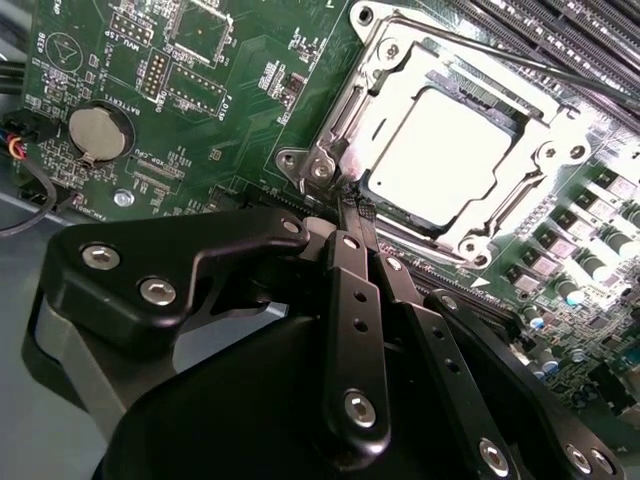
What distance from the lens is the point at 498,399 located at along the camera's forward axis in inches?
3.69

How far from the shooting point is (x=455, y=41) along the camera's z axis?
119 millimetres

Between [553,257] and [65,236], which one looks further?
[553,257]

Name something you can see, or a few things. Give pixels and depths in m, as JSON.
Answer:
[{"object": "thin locking lever", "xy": [480, 47], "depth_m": 0.129}, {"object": "cpu cover", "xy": [350, 115], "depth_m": 0.138}, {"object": "coin battery", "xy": [101, 131], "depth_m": 0.142}]

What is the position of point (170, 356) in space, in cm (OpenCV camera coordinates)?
(-2.7, 2.2, 7.2)

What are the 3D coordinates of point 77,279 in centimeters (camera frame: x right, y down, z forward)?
(-4.0, 0.7, 6.6)

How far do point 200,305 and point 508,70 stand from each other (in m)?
0.12

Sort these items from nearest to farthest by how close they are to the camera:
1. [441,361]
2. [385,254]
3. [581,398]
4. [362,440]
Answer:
[362,440] < [441,361] < [385,254] < [581,398]

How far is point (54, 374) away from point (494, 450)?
8.1 cm

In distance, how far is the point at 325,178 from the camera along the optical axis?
0.489 feet

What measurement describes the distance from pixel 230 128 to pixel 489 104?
0.09m

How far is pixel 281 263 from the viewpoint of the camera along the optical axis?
0.353 feet

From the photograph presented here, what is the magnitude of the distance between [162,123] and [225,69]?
3.2cm

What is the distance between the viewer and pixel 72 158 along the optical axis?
0.504ft

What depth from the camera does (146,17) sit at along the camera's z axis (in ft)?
0.42

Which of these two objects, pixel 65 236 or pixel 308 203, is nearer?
pixel 65 236

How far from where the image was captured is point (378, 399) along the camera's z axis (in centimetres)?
6.7

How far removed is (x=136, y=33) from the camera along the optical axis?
131mm
